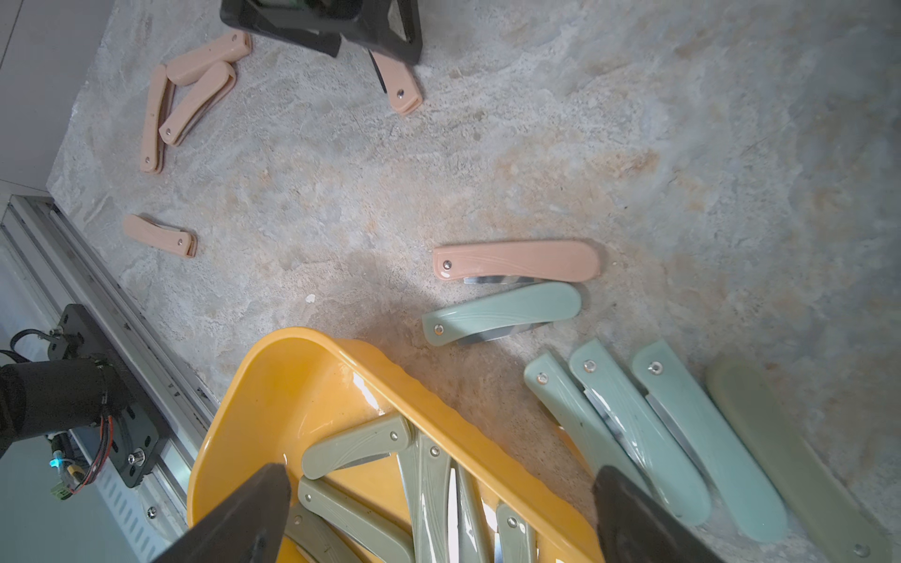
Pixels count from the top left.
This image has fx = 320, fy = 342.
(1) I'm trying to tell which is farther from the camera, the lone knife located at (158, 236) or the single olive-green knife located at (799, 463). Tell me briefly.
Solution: My answer is the lone knife.
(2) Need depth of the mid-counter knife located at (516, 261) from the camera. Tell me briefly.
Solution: I'd say 195 mm.
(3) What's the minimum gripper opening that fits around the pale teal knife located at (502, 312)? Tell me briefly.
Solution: Around 27 mm across.
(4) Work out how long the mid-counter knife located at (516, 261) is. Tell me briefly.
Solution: It comes to about 102 mm.
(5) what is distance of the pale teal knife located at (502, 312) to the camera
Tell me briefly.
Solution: 196 mm or so.
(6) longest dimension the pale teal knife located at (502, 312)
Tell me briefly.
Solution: It measures roughly 99 mm.
